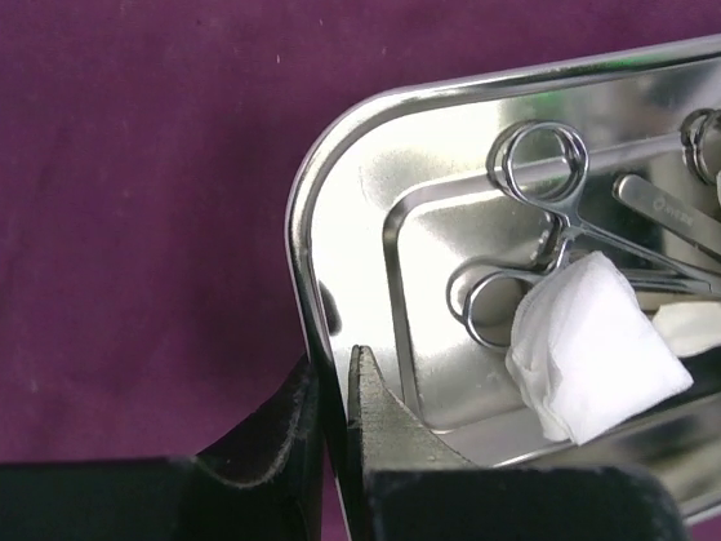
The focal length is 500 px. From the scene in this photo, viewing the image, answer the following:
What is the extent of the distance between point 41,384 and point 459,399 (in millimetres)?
129

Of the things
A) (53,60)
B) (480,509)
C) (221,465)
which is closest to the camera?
(480,509)

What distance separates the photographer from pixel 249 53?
133mm

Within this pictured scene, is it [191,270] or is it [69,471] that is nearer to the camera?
[69,471]

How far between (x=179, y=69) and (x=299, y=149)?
37 millimetres

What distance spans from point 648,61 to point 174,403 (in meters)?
0.181

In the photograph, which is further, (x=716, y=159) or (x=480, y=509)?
(x=716, y=159)

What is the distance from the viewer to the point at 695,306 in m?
0.170

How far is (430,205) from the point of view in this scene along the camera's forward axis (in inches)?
6.01

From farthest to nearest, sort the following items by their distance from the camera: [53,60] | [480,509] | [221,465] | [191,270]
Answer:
[191,270], [53,60], [221,465], [480,509]

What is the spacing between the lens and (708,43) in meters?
0.152

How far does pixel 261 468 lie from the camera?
69mm

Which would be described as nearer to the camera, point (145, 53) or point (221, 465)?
point (221, 465)

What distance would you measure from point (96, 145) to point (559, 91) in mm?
132

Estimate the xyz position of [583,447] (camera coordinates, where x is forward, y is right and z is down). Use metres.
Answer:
(0.174, 0.078, 0.062)

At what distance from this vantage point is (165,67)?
0.426 ft

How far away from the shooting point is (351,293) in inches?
6.12

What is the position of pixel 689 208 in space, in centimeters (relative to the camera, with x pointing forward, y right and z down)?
(16.3, 10.9, -2.1)

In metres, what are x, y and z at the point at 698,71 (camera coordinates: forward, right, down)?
(0.156, 0.107, -0.063)

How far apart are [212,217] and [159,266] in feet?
0.069

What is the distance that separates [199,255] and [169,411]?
53 mm

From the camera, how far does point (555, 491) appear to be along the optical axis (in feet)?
0.107

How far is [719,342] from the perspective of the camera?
172mm
